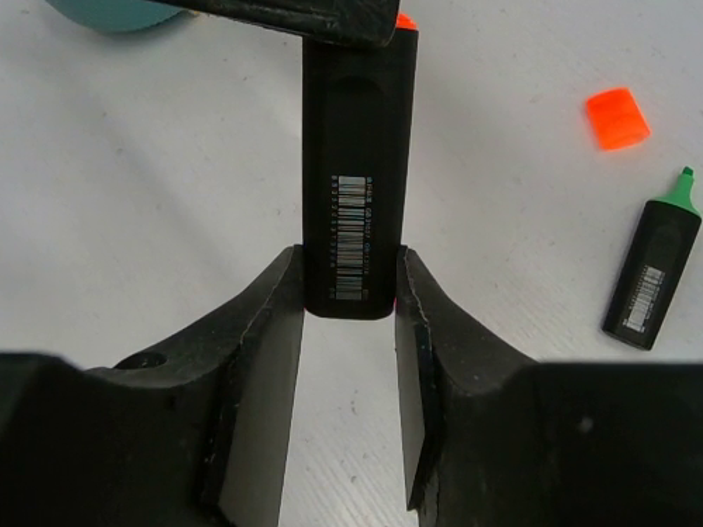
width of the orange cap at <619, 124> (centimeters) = 2.6
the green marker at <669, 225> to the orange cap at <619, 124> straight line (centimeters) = 6.3
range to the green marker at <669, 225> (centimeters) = 27.5
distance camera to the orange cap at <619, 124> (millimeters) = 304
